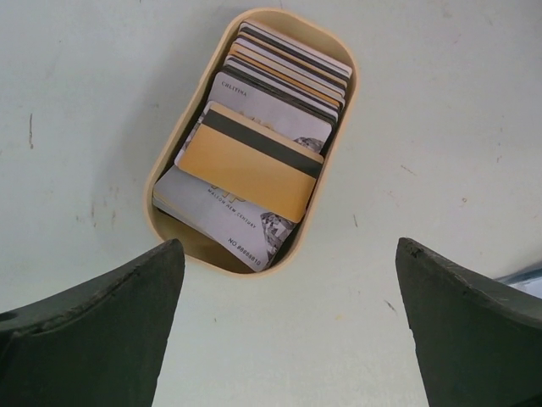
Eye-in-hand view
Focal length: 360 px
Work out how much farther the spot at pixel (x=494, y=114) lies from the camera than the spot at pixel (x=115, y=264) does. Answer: The spot at pixel (x=494, y=114) sits 0.083 m further back.
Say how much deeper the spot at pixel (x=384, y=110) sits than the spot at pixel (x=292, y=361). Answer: I'd say 0.057 m.
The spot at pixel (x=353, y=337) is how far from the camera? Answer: Around 0.263 m.
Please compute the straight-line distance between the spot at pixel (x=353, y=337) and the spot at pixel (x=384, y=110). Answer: Around 0.189 m, point to point.
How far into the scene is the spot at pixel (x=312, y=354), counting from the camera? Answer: Looks like 0.256 m.
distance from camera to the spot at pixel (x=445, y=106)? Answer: It's about 0.323 m away.
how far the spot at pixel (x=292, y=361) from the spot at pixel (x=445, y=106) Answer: About 0.256 m.
